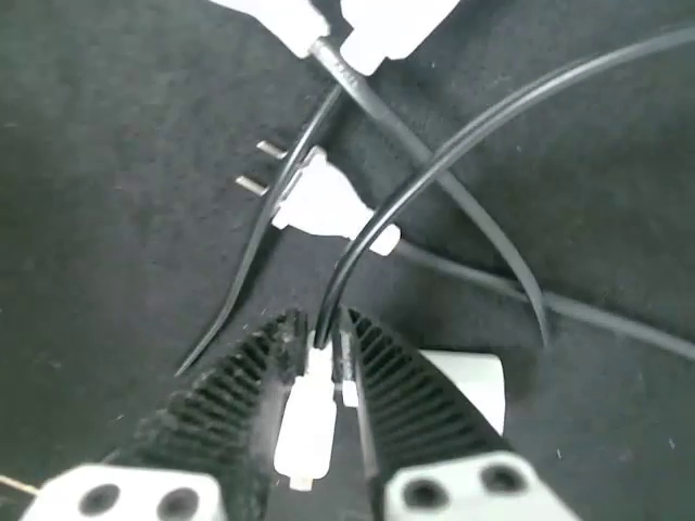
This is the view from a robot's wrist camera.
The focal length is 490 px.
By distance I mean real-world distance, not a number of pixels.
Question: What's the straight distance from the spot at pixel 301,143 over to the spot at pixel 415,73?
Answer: 1.4 in

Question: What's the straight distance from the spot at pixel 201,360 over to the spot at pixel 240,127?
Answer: 3.6 in

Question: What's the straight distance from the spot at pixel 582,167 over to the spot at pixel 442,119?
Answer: 1.8 in

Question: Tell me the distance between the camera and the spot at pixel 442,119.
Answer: 5.5 in

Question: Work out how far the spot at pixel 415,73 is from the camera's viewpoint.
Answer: 5.3 in

